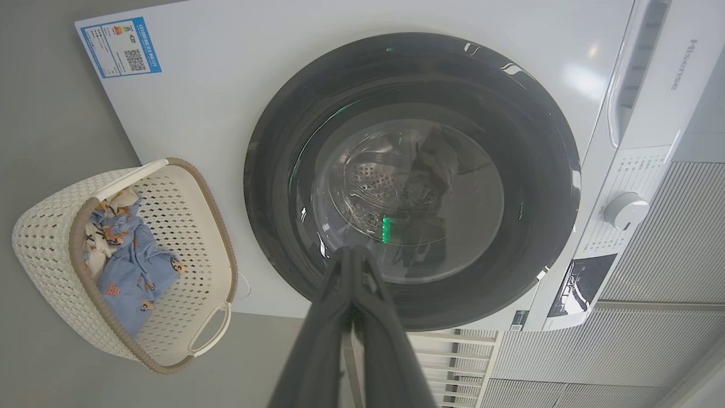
Prompt: What is the distance between the camera and the spot at pixel (139, 140), in inches?
Response: The spot at pixel (139, 140) has a depth from the camera of 18.1 inches.

Prompt: How far is the spot at pixel (147, 126) from me, looking through this camera, in inches?
Response: The estimated depth of the spot at pixel (147, 126) from the camera is 17.5 inches.

Prompt: farther from camera: the spot at pixel (197, 266) than the spot at pixel (281, 31)? Write 1 for yes and 0 for no.
Response: 1

Prompt: Work out how far the spot at pixel (40, 287) is from the spot at pixel (147, 126). Answer in inches.
Response: The spot at pixel (147, 126) lies at a distance from the spot at pixel (40, 287) of about 9.8 inches.

